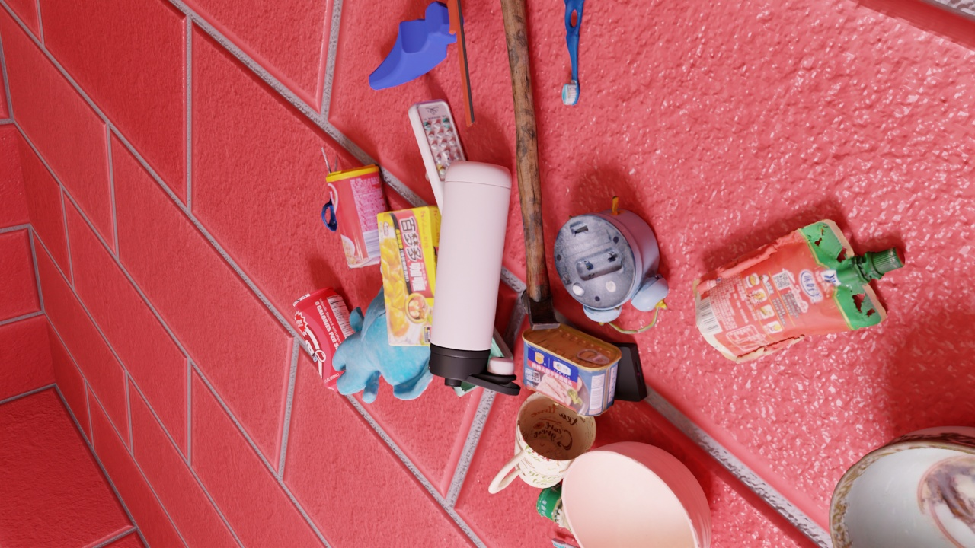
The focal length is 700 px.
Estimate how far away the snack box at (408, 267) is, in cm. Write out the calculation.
Edges: (408, 209), (408, 346)
Real size across the view ≈ 15.3 cm
Size in the image = 346 - 209 = 137 px
Distance = focal length * real size / size in the image = 700 * 15.3 / 137 = 78.2 cm
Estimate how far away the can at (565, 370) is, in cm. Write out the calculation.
Edges: (522, 368), (618, 368)
Real size across the view ≈ 9.4 cm
Size in the image = 618 - 522 = 96 px
Distance = focal length * real size / size in the image = 700 * 9.4 / 96 = 68.5 cm
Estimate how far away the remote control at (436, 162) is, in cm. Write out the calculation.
Edges: (410, 106), (441, 209)
Real size across the view ≈ 11.7 cm
Size in the image = sqrt((441 - 410)^2 + (209 - 106)^2) = 108 px
Distance = focal length * real size / size in the image = 700 * 11.7 / 108 = 75.8 cm
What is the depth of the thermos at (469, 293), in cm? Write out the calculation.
Edges: (465, 161), (475, 385)
Real size across the view ≈ 23.1 cm
Size in the image = sqrt((475 - 465)^2 + (385 - 161)^2) = 224 px
Distance = focal length * real size / size in the image = 700 * 23.1 / 224 = 72.2 cm
